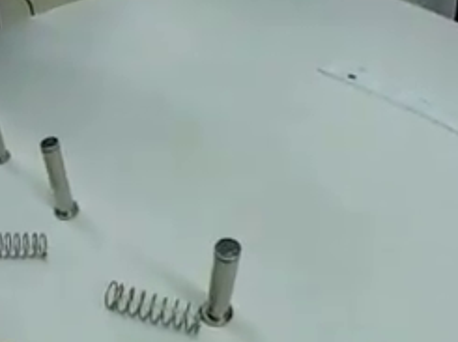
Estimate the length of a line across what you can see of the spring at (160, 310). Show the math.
True span ≈ 5.4 cm
Opposite edges: (106, 294), (199, 322)
Span in the image = √((199 - 106)² + (322 - 294)²) = 97 px
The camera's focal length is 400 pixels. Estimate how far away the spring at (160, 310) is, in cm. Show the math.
Distance from the camera = focal length · true span / span in the image = 400 · 5.4 / 97 = 22.3 cm
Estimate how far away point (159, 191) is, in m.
0.279
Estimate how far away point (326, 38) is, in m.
0.530
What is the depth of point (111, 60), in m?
0.444
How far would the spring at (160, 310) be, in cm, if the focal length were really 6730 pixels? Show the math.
Distance from the camera = focal length · true span / span in the image = 6730 · 5.4 / 97 = 374.7 cm
